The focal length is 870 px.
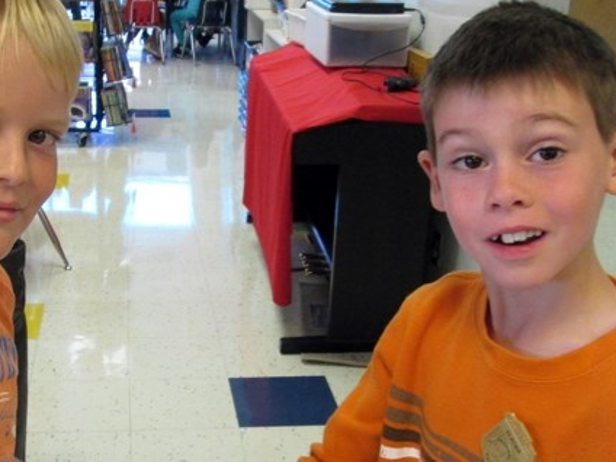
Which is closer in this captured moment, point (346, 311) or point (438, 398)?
point (438, 398)

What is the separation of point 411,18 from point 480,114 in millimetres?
2811

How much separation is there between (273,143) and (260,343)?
2.49 ft

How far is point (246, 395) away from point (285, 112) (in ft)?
3.44

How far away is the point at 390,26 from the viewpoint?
3.53 meters

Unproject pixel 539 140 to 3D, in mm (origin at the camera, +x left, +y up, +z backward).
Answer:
(-218, 85, -867)

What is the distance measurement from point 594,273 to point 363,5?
108 inches

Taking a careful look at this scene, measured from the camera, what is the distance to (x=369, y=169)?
2962 millimetres

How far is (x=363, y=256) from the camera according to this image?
306cm

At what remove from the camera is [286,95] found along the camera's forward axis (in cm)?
345

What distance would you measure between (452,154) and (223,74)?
27.9 ft

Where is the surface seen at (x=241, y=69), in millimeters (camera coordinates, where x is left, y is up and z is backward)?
(662, 1596, -8670)

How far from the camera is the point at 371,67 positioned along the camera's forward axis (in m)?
3.59

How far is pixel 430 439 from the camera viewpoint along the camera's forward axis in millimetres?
987

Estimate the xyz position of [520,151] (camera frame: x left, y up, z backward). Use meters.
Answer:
(-0.20, 0.08, -0.87)

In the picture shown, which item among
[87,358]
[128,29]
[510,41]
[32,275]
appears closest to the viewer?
[510,41]

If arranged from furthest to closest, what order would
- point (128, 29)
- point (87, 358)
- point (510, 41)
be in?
point (128, 29) > point (87, 358) > point (510, 41)

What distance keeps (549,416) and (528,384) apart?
4 centimetres

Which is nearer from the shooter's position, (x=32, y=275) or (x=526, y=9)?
(x=526, y=9)

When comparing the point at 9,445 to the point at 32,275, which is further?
the point at 32,275

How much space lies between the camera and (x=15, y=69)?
0.77m

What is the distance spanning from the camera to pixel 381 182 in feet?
9.77

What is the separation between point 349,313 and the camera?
310cm
